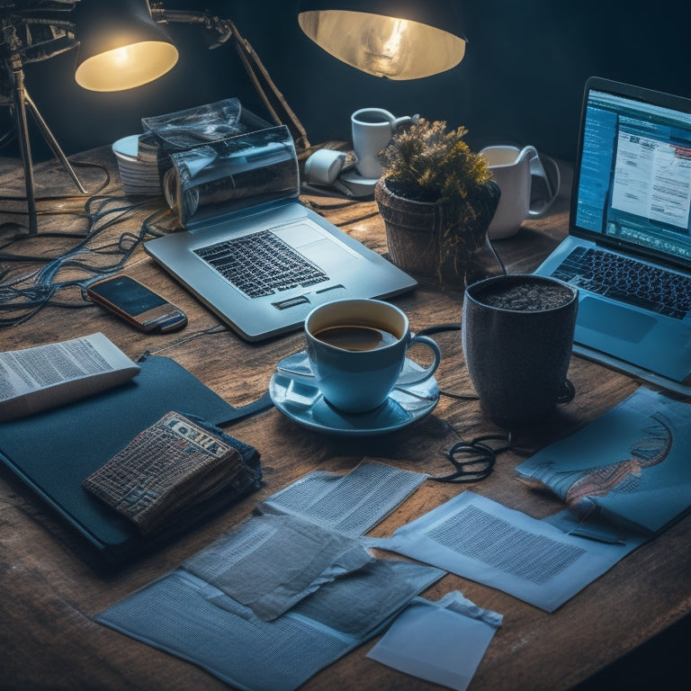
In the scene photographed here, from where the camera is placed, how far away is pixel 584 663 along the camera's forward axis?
0.83 metres

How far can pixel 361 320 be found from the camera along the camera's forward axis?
4.04 feet

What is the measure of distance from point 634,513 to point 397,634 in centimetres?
31

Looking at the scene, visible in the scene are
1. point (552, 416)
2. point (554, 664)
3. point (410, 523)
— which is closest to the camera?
point (554, 664)

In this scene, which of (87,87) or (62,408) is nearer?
(62,408)

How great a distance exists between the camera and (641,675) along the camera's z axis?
4.49 ft

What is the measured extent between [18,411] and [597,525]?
72cm

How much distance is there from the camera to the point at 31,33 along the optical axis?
1705mm

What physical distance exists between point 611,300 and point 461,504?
19.8 inches

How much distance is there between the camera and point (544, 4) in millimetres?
1941

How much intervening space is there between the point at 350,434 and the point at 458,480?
14cm

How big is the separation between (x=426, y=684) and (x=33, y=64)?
1.75m

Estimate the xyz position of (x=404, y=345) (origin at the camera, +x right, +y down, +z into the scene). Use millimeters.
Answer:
(74, -1, 1152)

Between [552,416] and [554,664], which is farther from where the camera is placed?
[552,416]

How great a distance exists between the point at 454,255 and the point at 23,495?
76 cm

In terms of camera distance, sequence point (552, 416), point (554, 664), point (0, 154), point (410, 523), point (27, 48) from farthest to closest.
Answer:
point (0, 154) > point (27, 48) > point (552, 416) > point (410, 523) > point (554, 664)

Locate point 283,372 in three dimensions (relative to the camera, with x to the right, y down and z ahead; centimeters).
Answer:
(-8, 4, 125)

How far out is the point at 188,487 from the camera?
101 cm

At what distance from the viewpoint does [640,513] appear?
1004mm

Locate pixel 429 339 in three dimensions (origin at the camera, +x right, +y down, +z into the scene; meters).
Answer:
(0.11, -0.01, 1.17)

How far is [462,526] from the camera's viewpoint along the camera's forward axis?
3.32 ft

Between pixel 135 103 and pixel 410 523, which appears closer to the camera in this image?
pixel 410 523

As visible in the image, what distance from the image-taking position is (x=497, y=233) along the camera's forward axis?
64.8 inches
